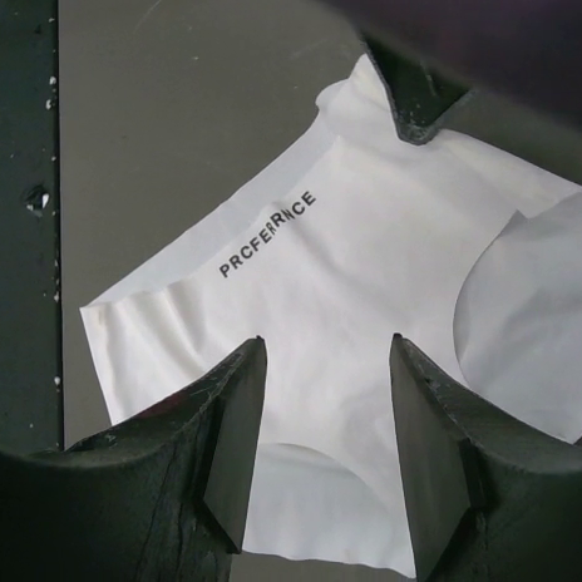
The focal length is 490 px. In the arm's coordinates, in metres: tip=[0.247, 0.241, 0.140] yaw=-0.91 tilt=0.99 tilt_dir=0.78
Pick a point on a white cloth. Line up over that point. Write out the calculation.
White cloth: pixel (447, 243)
Spot straight below the gripper: (369, 346)
Gap right in the picture ≈ 0.043 m
Gap up in the picture ≈ 0.055 m
Picture right, in the arm's axes = (cos(yaw), sin(yaw)) = (cos(-0.91), sin(-0.91)) = (0.614, -0.790)
Picture up, in the arm's axes = (-sin(yaw), cos(yaw)) = (0.790, 0.614)
Move = gap right × picture right + gap up × picture up = 0.043 × (0.614, -0.790) + 0.055 × (0.790, 0.614) = (0.070, 0.000) m
New position = tip + move = (0.247, 0.241) + (0.070, 0.000) = (0.317, 0.241) m
Length of the move = √(0.070² + 0.000²) = 0.070 m
Already lined up (within 0.02 m)? 0.070 ≥ 0.02, so no
